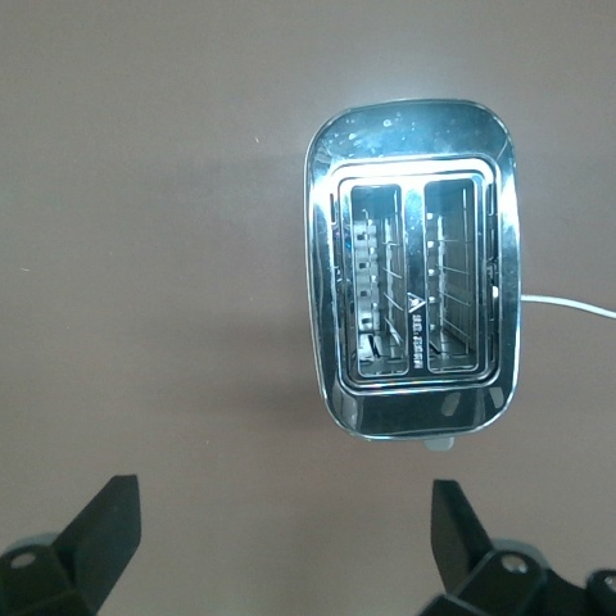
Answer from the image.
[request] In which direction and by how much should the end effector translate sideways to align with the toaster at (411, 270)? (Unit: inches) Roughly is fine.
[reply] 3 in right or so.
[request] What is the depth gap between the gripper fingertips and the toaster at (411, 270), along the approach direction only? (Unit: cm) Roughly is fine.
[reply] I'd say 21 cm.
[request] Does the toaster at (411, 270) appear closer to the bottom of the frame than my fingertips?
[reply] No.
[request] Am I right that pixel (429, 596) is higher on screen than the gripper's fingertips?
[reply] No.
